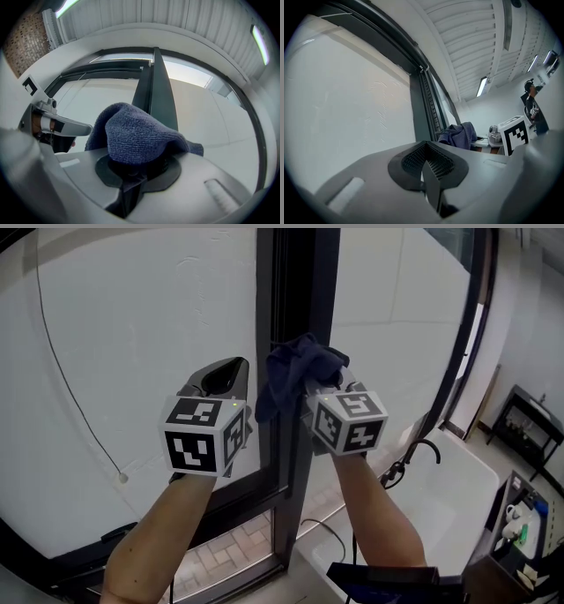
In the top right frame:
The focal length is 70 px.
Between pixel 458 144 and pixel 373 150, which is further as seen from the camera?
pixel 458 144

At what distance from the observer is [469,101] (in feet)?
9.901

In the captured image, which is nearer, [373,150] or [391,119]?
[373,150]

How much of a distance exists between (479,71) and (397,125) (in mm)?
2634

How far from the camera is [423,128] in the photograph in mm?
202

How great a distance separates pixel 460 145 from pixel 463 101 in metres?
3.454

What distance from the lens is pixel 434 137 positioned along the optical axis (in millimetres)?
182

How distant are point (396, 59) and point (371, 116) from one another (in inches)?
10.22

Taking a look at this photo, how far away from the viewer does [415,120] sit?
0.740ft

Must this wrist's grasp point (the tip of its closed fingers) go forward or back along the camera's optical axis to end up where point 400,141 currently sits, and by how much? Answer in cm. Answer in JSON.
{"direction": "forward", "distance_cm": 4.4}

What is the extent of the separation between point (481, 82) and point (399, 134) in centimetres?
232.4

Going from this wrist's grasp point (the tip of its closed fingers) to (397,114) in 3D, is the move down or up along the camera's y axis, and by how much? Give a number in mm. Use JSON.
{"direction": "up", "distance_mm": 43}

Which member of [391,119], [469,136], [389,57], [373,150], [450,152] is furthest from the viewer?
[389,57]

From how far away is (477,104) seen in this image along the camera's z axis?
109.38 inches

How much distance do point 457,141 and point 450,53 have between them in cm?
170.6

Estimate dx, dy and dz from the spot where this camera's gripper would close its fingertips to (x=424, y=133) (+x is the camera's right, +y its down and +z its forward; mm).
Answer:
(-9, 17, 86)

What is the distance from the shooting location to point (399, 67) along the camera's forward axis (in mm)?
275

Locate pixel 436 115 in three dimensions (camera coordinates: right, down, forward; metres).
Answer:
(0.035, 0.016, 0.203)

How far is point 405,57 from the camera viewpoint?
22.1 cm

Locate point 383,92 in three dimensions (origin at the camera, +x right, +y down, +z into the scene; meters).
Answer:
(-0.115, -0.049, 0.162)

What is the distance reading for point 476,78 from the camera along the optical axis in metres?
1.865

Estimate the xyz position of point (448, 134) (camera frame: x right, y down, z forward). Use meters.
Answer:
(0.056, 0.056, 0.144)

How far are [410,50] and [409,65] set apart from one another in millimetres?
69

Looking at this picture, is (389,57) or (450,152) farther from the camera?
(389,57)

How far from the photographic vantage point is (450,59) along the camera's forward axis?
1257 mm

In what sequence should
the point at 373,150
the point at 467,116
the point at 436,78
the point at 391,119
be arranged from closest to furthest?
the point at 373,150, the point at 391,119, the point at 436,78, the point at 467,116

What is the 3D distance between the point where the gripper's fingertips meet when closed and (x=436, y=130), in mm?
84
